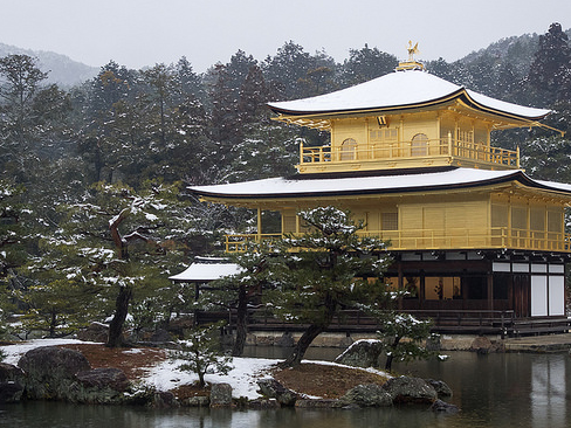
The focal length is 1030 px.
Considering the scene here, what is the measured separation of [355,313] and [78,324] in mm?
13020

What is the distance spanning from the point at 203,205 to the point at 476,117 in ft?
61.0

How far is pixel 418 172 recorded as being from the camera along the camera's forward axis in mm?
42959

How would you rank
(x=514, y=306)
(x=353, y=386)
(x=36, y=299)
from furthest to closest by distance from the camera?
(x=514, y=306), (x=36, y=299), (x=353, y=386)

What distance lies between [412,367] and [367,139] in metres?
16.5

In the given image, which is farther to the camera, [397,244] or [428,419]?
[397,244]

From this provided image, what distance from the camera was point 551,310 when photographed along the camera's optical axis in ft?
142

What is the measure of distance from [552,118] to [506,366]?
40391 mm

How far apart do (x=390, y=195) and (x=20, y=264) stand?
643 inches

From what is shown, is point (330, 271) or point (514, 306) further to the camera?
point (514, 306)

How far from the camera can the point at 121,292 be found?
2871cm

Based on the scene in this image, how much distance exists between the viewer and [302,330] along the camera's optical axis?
4051cm

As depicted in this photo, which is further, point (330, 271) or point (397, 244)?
point (397, 244)

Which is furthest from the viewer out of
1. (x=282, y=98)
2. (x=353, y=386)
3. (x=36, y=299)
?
(x=282, y=98)

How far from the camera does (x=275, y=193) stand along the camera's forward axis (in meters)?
42.9

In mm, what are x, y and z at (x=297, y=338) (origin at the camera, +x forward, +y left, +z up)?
(40206, -479, -4850)

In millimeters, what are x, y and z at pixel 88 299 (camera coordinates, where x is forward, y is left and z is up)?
(30153, 5802, -2528)

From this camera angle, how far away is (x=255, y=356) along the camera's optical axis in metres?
35.0

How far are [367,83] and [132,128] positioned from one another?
67.8 ft

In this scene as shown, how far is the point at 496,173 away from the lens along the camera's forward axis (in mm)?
39675

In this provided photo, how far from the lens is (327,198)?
4309cm

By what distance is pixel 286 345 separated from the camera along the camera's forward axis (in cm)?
3977

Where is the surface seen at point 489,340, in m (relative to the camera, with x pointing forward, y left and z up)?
(37.17, -7.27, -4.53)
